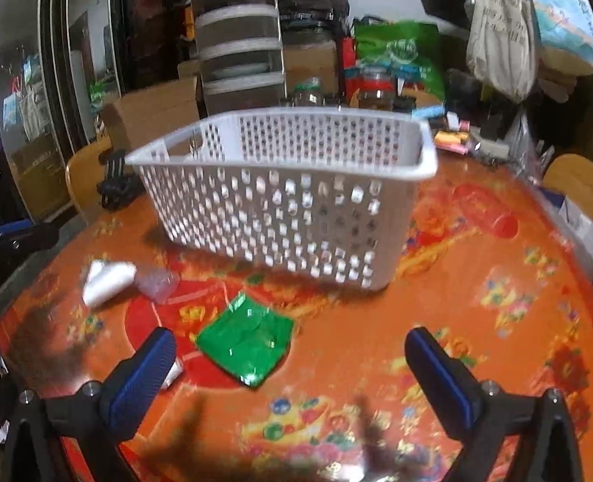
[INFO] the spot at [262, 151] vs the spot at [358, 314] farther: the spot at [262, 151]
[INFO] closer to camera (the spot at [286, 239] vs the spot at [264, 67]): the spot at [286, 239]
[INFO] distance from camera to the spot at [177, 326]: 22 cm
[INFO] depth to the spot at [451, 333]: 19 cm
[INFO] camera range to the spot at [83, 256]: 32 cm
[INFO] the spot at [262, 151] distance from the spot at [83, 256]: 33 cm
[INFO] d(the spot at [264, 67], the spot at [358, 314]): 67 cm
